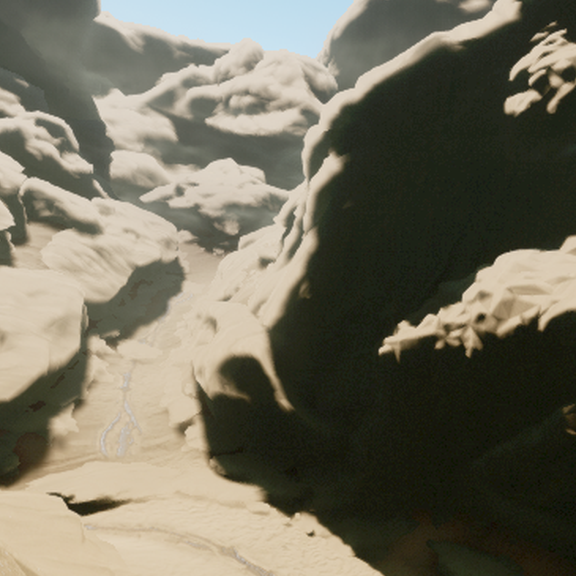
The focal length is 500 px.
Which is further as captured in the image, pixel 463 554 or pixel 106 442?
pixel 106 442

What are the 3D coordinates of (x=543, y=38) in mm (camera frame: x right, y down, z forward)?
(10576, -10060, 21377)

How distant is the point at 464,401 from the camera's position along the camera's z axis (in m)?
16.5

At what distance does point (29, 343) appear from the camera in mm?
25252

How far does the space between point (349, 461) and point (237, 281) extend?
57.0 ft

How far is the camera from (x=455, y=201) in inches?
831

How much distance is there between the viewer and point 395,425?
18231 mm

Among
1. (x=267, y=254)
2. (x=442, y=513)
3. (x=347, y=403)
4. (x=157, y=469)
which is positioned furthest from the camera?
(x=267, y=254)

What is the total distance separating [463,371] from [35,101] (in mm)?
53422

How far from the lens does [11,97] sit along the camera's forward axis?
5147 centimetres

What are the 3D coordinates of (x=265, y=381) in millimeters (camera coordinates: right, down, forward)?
(-968, 4518, 23660)

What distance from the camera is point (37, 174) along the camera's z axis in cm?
4585

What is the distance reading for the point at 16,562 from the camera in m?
1.41

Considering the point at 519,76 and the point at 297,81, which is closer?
the point at 519,76

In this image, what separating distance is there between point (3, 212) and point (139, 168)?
46.4 meters

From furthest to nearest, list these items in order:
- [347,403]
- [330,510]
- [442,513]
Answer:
1. [347,403]
2. [330,510]
3. [442,513]

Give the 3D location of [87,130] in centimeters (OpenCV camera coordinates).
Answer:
(-2241, -1735, 6219)

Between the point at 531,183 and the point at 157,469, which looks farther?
the point at 157,469

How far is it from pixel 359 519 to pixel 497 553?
17.9 ft

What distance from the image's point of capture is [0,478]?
68.1ft

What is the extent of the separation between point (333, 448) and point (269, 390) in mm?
4070

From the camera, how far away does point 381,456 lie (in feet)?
62.3

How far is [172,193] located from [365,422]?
4909cm
